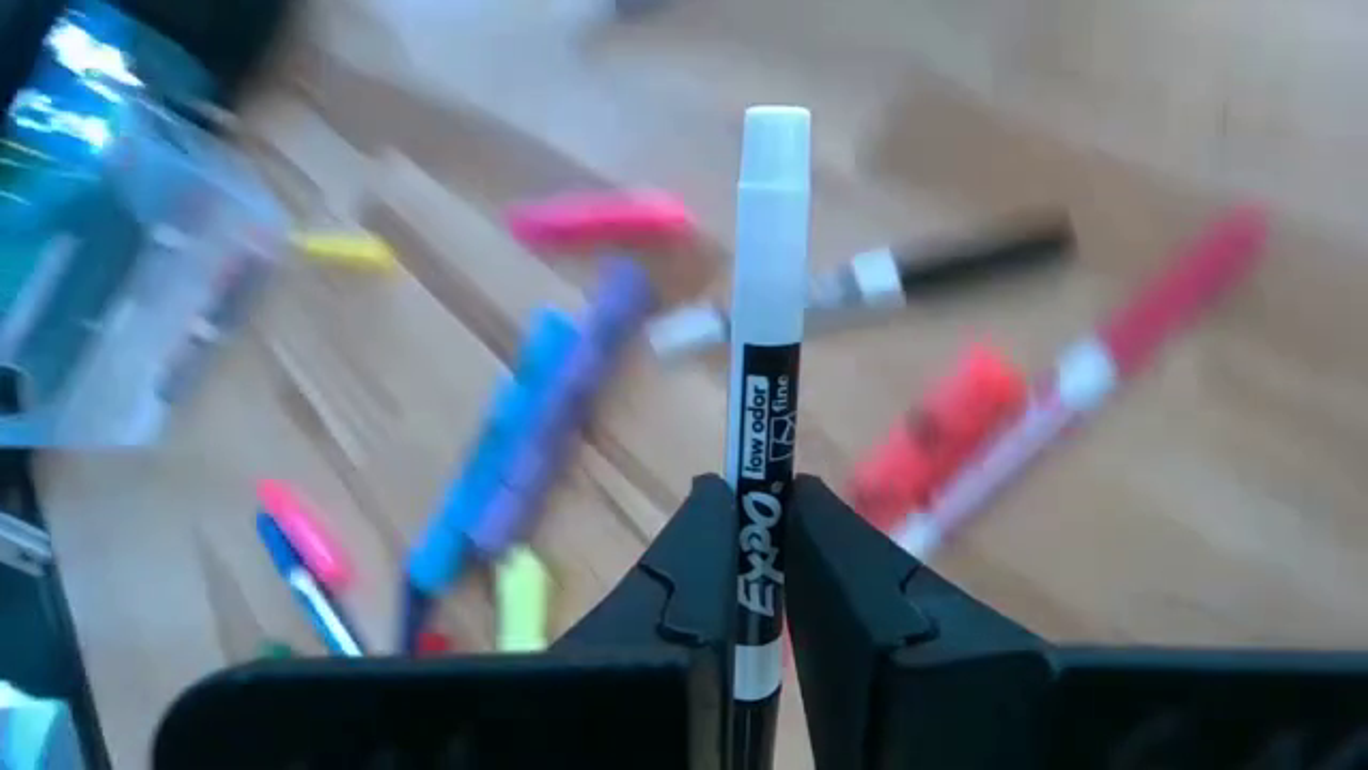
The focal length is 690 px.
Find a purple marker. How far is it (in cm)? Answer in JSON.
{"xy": [625, 298], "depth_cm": 25.0}
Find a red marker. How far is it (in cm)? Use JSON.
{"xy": [1104, 360], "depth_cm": 17.8}
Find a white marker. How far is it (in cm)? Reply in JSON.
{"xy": [766, 281], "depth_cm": 9.0}
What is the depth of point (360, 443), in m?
0.328
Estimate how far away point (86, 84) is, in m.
0.455
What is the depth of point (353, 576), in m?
0.308
